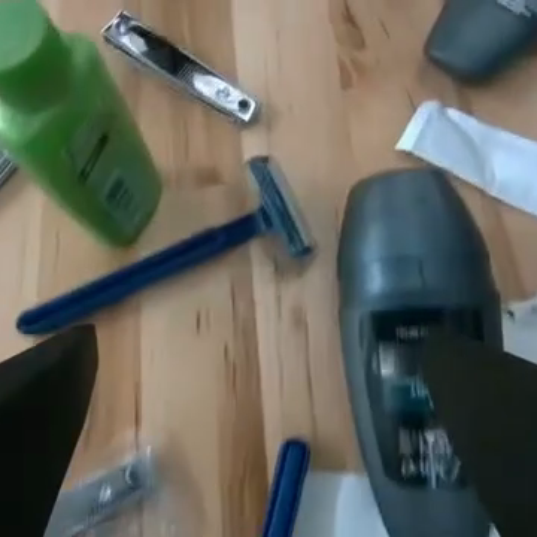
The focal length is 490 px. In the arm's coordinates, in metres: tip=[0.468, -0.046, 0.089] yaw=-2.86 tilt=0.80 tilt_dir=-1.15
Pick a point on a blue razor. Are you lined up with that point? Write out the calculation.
Blue razor: at (170, 261)
Where the gripper would land if it went straight down: (274, 408)
Offset right in the image ≈ -0.036 m
Offset up in the image ≈ 0.054 m
Image right, in the arm's axes = (cos(yaw), sin(yaw)) = (cos(-2.86), sin(-2.86)) = (-0.961, -0.278)
Image up, in the arm's axes = (-sin(yaw), cos(yaw)) = (0.278, -0.961)
Move = offset right × image right + offset up × image up = -0.036 × (-0.961, -0.278) + 0.054 × (0.278, -0.961) = (0.050, -0.042) m
New position = tip + move = (0.468, -0.046) + (0.050, -0.042) = (0.518, -0.088) m
Distance to move = √(0.050² + (-0.042)²) = 0.065 m
Lined up (within 0.02 m)? 0.065 ≥ 0.02, so no
